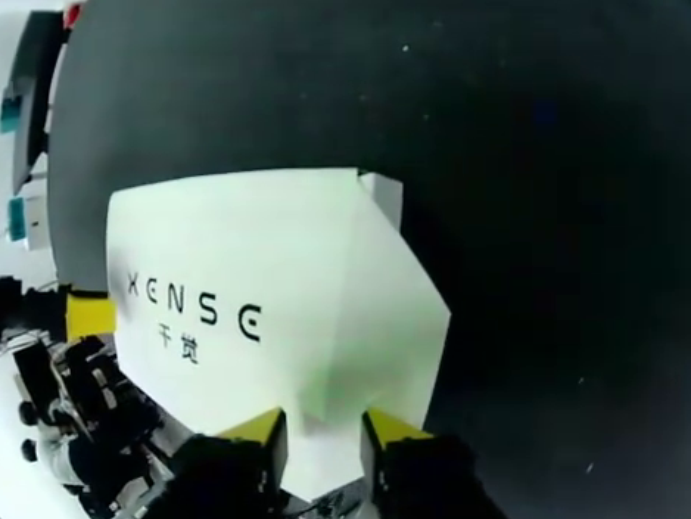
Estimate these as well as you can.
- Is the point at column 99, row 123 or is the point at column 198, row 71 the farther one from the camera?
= point at column 99, row 123
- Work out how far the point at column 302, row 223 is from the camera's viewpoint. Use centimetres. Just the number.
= 11.1
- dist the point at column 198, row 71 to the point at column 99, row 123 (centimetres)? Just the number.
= 20.5
